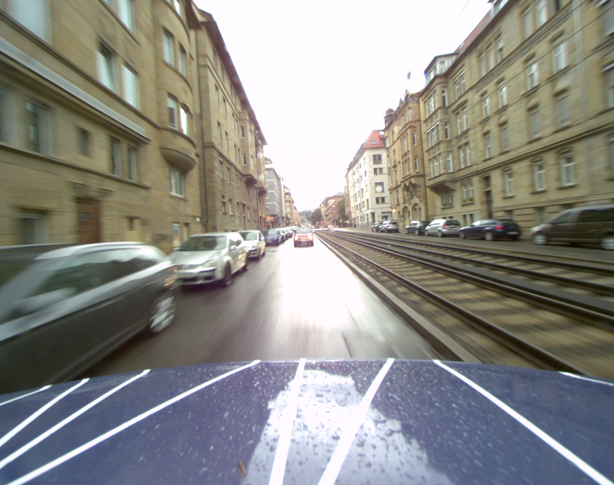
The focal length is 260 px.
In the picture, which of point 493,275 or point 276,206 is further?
point 276,206

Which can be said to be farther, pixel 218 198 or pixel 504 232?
pixel 218 198

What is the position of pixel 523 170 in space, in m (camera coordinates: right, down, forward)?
(15.90, -5.29, 19.08)

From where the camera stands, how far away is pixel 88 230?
8.25 metres

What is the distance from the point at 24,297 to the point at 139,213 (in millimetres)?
9376

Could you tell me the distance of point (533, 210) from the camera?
60.9 feet

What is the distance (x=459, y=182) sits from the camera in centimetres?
2694

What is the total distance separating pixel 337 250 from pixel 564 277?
1093cm

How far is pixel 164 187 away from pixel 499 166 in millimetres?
24535

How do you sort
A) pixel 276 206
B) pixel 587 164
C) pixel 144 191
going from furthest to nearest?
pixel 276 206, pixel 587 164, pixel 144 191

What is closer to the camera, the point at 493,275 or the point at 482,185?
the point at 493,275

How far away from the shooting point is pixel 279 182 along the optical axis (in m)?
73.4

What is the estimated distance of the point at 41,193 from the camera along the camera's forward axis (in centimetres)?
648

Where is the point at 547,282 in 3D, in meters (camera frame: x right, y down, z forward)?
(5.33, 0.87, 5.90)

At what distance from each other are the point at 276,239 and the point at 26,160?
16.6 meters

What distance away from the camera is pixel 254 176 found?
102 ft

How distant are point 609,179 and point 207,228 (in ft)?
80.6

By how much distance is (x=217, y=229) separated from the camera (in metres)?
20.0

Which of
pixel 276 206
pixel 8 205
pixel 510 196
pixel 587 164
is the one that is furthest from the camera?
pixel 276 206

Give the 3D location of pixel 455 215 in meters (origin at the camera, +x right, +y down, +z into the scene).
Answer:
(15.90, -2.91, 28.10)

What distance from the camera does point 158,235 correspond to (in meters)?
11.8

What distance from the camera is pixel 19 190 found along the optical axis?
235 inches

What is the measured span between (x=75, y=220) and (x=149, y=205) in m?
3.73
